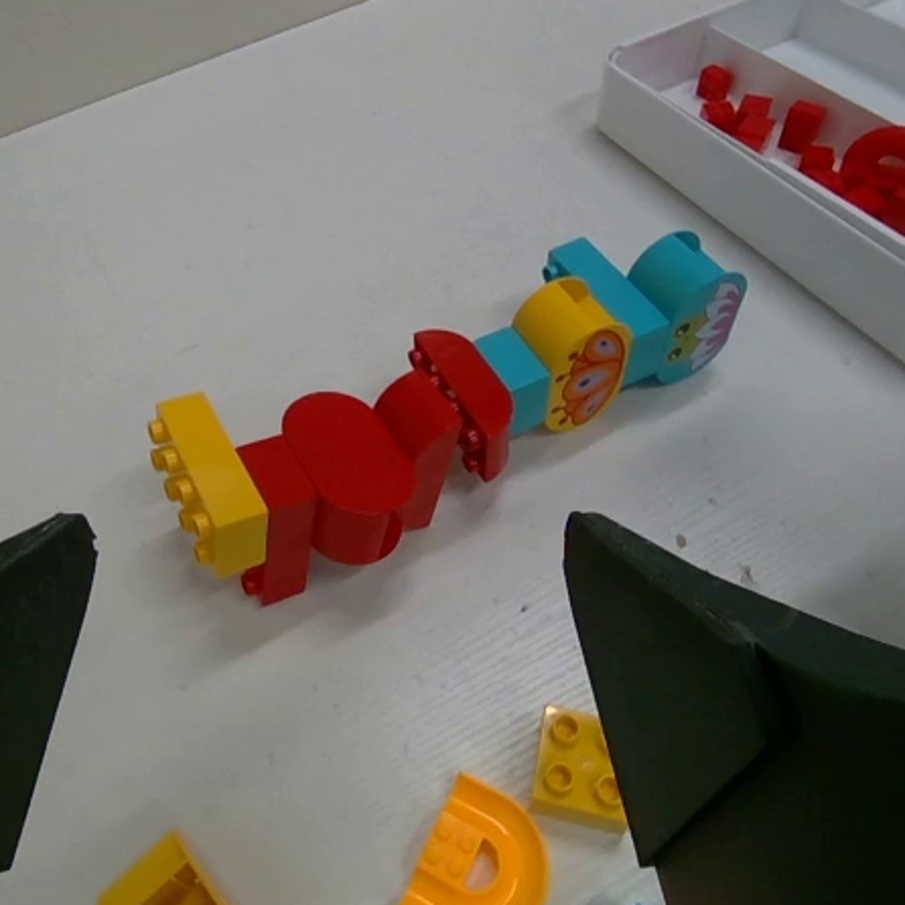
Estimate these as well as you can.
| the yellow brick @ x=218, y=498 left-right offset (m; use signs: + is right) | -0.040 |
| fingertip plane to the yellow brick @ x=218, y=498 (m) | 0.075 |
